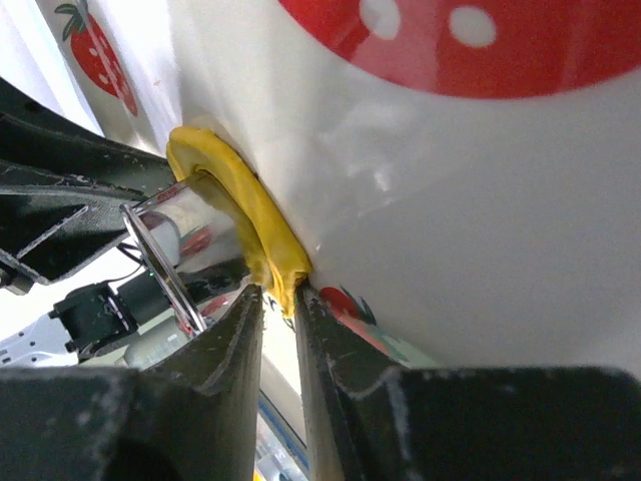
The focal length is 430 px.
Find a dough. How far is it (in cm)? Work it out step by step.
Pixel: (238, 195)
Endpoints: (179, 127), (297, 286)
Size in the image = sqrt((297 - 179)^2 + (286 - 127)^2) = 198 px
Real size: about 7.0 cm
Distance from the camera = focal length * real size / size in the image = 430 * 7.0 / 198 = 15.2 cm
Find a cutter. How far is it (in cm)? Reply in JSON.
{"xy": [163, 261], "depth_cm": 13.6}
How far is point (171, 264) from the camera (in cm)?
13.7
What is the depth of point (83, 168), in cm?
21.5
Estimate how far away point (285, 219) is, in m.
0.129
